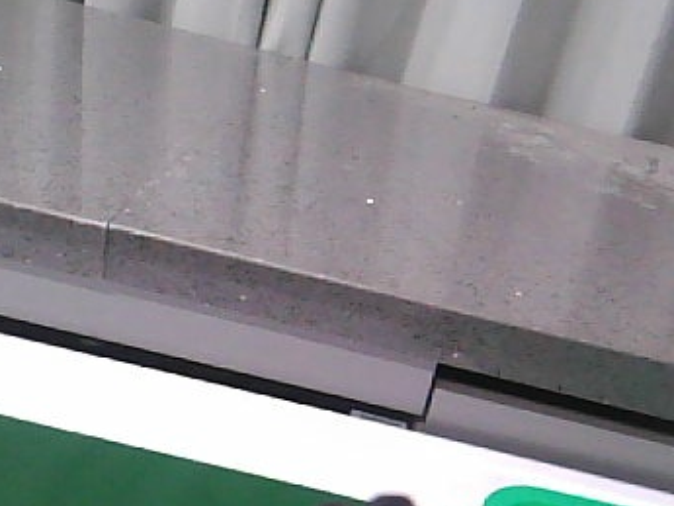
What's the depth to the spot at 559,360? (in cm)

59.5 centimetres

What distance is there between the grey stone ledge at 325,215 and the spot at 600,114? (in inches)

22.8 inches

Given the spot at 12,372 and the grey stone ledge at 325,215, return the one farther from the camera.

the grey stone ledge at 325,215

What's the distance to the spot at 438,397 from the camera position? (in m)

0.632 metres

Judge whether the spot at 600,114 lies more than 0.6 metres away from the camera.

yes

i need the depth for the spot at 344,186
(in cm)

77.2 centimetres

